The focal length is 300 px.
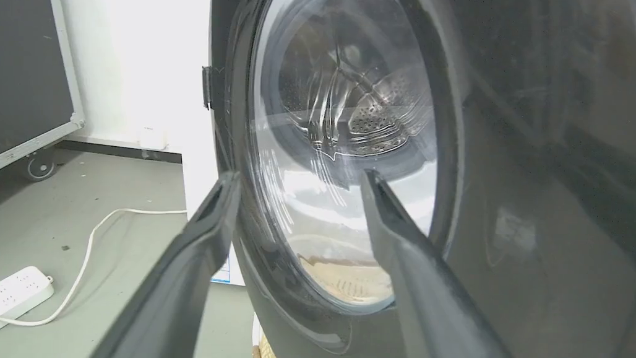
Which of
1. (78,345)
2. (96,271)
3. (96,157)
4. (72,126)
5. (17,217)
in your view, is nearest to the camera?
(78,345)

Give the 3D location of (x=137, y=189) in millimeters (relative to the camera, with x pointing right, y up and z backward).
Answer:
(-614, -38, -998)

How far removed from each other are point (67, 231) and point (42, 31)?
595mm

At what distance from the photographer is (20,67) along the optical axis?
774 millimetres

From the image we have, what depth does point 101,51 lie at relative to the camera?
0.960m

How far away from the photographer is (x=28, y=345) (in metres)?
0.538

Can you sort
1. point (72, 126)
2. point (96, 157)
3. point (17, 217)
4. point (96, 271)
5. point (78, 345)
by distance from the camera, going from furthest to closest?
point (96, 157)
point (72, 126)
point (17, 217)
point (96, 271)
point (78, 345)

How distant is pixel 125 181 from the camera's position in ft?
3.404

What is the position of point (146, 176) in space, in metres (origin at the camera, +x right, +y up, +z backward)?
(-0.625, 0.007, -1.071)

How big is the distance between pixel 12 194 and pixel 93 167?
0.248 meters

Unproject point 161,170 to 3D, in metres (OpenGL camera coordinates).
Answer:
(-0.593, 0.031, -1.119)

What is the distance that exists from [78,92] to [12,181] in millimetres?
382

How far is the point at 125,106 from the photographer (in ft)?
3.488

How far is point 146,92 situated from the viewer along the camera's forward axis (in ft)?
3.386

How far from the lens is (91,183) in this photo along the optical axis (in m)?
1.005

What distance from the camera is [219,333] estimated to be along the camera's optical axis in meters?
0.606

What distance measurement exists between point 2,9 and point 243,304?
0.968 m

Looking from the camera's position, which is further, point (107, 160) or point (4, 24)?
point (107, 160)

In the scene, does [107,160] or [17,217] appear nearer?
[17,217]

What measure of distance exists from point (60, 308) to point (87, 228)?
0.885 ft

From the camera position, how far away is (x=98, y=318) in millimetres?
603

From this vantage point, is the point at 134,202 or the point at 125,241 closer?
the point at 125,241

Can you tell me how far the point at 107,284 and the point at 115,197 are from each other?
0.377 m
